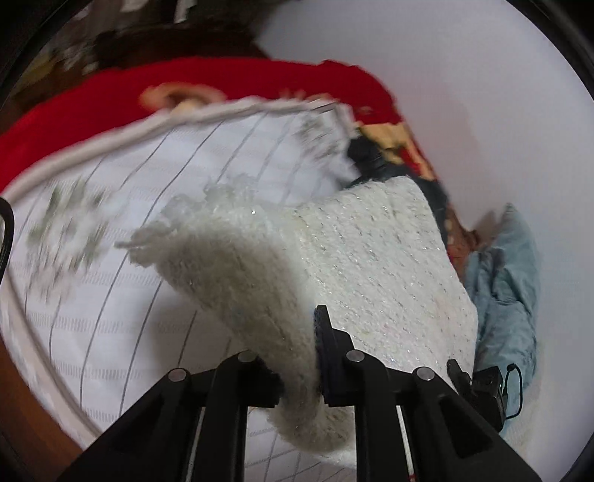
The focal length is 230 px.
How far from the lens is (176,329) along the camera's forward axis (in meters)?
0.238

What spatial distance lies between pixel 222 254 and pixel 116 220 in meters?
0.246

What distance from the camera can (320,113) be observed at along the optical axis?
0.572 meters

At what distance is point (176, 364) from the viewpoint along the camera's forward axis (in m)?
0.221

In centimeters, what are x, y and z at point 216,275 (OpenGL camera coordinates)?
(-3.4, -1.5, -9.2)

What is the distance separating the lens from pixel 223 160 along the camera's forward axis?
1.151 feet

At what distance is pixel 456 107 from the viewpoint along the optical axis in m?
0.825

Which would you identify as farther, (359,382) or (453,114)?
(453,114)

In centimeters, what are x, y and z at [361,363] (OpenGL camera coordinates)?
(2.4, -4.5, -7.4)

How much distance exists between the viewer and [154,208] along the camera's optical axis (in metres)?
0.264

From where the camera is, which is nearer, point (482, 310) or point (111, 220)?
point (111, 220)

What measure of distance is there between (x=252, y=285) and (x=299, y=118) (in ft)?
1.726

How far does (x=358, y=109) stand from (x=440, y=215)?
47.0 cm

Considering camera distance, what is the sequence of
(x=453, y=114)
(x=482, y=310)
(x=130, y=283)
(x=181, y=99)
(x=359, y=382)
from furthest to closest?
(x=453, y=114), (x=482, y=310), (x=181, y=99), (x=130, y=283), (x=359, y=382)

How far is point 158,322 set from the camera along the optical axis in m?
0.228

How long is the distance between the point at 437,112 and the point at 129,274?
138.5cm

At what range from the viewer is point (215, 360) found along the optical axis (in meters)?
0.249

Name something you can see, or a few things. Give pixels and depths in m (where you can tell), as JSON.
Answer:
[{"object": "fluffy white knit sweater", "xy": [357, 260]}, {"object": "red blanket", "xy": [111, 107]}, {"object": "light blue garment", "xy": [510, 283]}, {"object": "white quilted bedspread", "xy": [111, 298], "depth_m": 0.201}]
